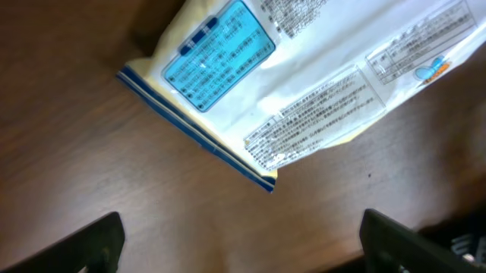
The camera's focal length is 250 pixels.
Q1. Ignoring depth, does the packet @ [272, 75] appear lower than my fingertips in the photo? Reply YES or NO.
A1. NO

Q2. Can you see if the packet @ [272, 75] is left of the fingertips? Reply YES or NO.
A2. NO

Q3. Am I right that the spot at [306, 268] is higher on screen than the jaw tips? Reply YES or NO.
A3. NO

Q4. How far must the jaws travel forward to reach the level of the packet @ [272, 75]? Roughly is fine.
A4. approximately 7 cm

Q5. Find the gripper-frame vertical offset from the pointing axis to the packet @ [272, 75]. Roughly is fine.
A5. 4 cm up

